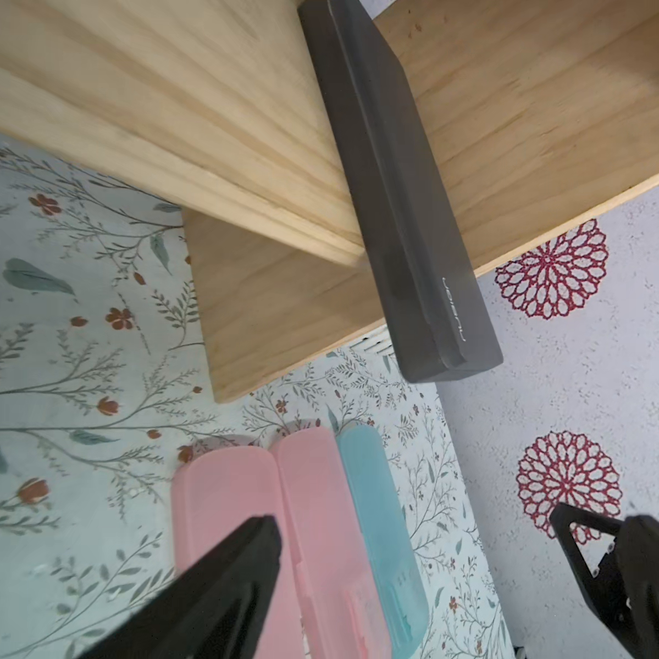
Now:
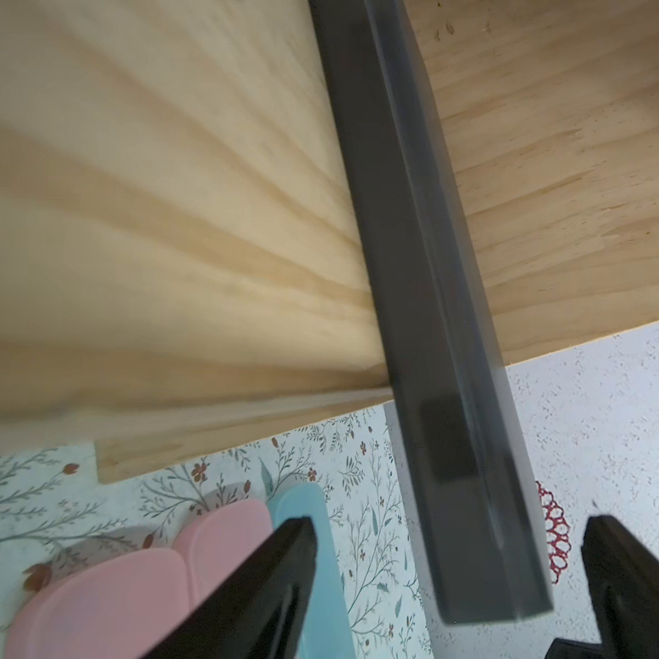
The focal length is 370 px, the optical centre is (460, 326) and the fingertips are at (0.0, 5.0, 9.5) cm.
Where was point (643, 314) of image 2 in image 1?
[575, 208]
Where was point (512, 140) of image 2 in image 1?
[469, 99]
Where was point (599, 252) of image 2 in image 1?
[539, 168]
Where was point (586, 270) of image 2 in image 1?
[529, 184]
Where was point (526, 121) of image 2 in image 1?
[478, 83]
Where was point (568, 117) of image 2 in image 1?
[509, 72]
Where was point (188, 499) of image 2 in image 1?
[275, 423]
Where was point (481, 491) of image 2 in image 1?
[417, 296]
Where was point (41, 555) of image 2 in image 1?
[186, 441]
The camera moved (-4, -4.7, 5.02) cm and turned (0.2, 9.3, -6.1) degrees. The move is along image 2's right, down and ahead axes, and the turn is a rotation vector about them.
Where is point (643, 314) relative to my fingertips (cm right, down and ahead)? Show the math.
In image 1: (575, 208)
Lens distortion: small
Without the rotation = (575, 208) rotated by (-0.2, -9.3, 6.1) degrees = (523, 223)
Shift in x = 523 − 643 = -120 px
Pixels from centre = 523 − 460 = 63 px
Depth = (focal length × move right − pixels from centre × move ahead) ÷ shift = (370 × (-4) − 63 × 5.02) ÷ (-120) = (-1480 − 316.26) ÷ (-120) = -1796.26 ÷ (-120) = 15.0 cm
Right of the camera = (x − centre x) × depth ÷ focal length = (643 − 460) × 15.0 ÷ 370 = 7.4 cm
Down from the camera = (y − centre y) × depth ÷ focal length = (314 − 326) × 15.0 ÷ 370 = -0.5 cm
Offset = (right, down, depth) − fingertips = (7.4, -0.5, 15.0) − (0.0, 5.0, 9.5) = (7.4, -5.5, 5.5) cm
Between the fingers? no
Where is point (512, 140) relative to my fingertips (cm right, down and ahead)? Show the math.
In image 1: (469, 99)
Lens distortion: small
Without the rotation = (469, 99) rotated by (-0.2, -9.3, 6.1) degrees = (433, 99)
Shift in x = 433 − 512 = -79 px
Pixels from centre = 433 − 460 = -27 px
Depth = (focal length × move right − pixels from centre × move ahead) ÷ shift = (370 × (-4) − (-27) × 5.02) ÷ (-79) = (-1480 − (-135.54)) ÷ (-79) = -1344.46 ÷ (-79) = 17.0 cm
Right of the camera ≈ 2.4 cm
Down from the camera ≈ -8.1 cm
Offset = (right, down, depth) − fingertips = (2.4, -8.1, 17.0) − (0.0, 5.0, 9.5) = (2.4, -13.1, 7.5) cm
Between the fingers? no
